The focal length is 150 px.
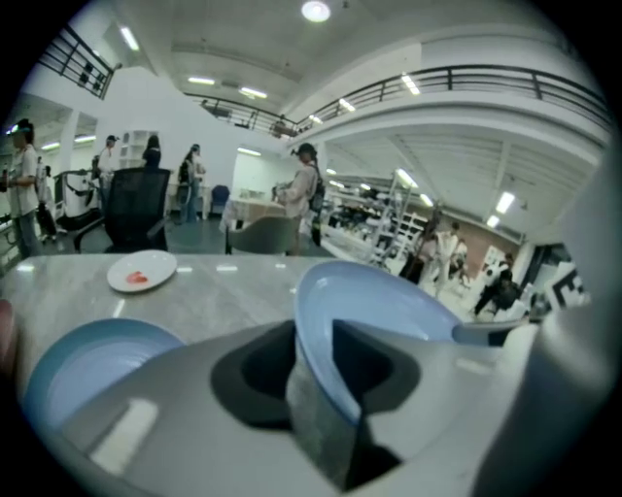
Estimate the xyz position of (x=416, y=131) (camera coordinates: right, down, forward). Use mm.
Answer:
(1468, -1661, 1466)

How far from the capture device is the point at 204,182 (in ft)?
8.626

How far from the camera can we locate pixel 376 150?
3.021m

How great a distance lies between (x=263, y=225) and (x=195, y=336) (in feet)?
2.278

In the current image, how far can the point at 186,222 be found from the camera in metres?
2.399

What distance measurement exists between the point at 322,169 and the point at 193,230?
2946mm

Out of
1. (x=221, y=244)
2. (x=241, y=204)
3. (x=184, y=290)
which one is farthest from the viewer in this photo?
(x=221, y=244)

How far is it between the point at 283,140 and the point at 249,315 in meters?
5.830

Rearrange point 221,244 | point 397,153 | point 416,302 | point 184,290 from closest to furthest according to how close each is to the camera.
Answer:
point 416,302 < point 184,290 < point 221,244 < point 397,153

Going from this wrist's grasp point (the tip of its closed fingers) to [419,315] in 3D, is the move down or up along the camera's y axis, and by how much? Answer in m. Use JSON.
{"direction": "down", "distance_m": 0.033}

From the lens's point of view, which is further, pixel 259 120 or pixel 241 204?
pixel 259 120

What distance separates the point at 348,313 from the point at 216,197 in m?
3.764

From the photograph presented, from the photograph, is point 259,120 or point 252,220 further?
point 259,120

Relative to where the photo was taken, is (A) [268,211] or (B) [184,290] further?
(A) [268,211]

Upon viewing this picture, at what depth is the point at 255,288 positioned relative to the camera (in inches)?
10.58

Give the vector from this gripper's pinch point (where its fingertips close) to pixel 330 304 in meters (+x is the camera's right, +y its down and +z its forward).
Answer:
(0.010, 0.003, 0.031)

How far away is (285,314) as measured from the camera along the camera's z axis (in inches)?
9.03

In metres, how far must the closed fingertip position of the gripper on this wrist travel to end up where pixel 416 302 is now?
0.139

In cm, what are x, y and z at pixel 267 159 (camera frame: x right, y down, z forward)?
(-170.9, -339.6, 493.2)

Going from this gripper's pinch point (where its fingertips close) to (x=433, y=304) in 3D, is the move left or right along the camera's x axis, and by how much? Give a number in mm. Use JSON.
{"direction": "right", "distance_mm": 153}

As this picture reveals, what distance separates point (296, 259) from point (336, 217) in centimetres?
239.0

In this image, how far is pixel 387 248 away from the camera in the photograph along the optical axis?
238.4 cm

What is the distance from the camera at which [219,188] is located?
9.443 ft

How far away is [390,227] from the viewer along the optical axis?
218.6 centimetres

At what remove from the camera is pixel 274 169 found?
5.229 m

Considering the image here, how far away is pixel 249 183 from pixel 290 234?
16.764 ft

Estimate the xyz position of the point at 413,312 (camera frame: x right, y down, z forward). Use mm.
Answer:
(129, 82, 156)
